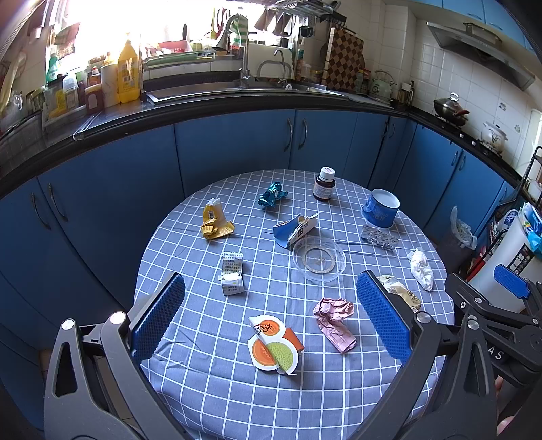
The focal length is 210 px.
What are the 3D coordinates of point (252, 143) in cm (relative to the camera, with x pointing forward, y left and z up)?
(57.9, 5.1, 21.6)

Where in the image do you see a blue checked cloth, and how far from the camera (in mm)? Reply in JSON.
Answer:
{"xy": [210, 382], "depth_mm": 178}

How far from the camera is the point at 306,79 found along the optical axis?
1.04m

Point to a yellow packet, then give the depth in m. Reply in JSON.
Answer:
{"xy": [213, 222], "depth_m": 0.358}

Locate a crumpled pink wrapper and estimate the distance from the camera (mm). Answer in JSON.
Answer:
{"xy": [334, 322], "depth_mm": 245}

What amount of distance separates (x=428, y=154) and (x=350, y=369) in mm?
1475

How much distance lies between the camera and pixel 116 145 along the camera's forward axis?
1.140 feet

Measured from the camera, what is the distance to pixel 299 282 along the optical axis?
299 mm

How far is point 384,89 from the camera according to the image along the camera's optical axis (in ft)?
3.95

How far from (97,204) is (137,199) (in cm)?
11.2

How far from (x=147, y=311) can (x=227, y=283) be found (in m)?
0.20

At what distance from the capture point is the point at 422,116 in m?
1.20

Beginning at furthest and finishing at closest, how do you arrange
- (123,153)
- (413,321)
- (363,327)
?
(123,153) > (363,327) > (413,321)

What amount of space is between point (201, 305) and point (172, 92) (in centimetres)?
84.9

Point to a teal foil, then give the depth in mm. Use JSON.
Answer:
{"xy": [271, 196], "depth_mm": 405}

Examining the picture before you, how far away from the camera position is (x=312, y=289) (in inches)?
11.49

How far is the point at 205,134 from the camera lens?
1.565 ft

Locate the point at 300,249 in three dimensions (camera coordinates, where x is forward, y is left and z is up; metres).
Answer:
(0.348, -0.050, -0.053)

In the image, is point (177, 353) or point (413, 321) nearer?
point (413, 321)

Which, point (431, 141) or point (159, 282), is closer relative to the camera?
point (159, 282)

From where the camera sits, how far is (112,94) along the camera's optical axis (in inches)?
19.89

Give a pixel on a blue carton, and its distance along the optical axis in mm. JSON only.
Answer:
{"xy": [296, 228], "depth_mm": 345}

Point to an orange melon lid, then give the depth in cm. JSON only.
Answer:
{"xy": [274, 349], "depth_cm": 19.2}
